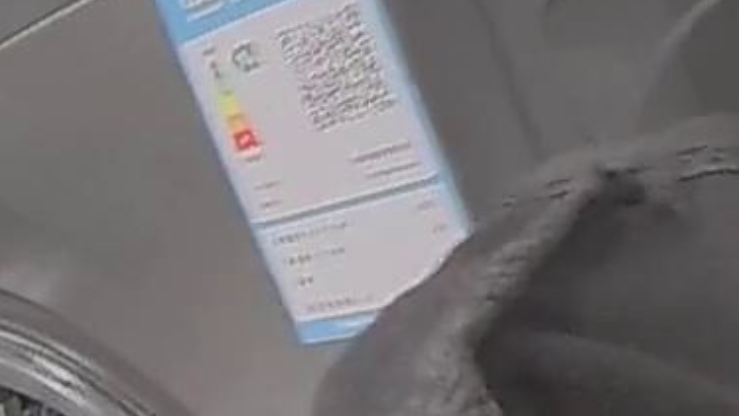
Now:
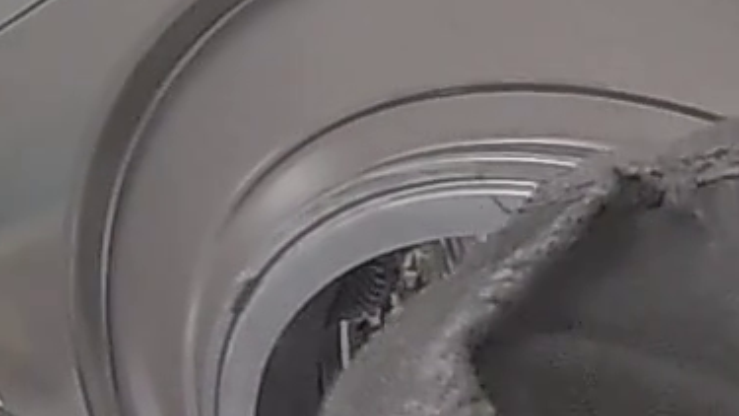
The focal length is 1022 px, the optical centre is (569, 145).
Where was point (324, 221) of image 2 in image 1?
out of view
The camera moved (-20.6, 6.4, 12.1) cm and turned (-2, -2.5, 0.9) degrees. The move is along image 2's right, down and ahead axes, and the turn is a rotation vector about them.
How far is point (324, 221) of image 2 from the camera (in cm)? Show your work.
Match in image 1: out of view, so can't triangulate
Depth by eye ≈ 30.4 cm
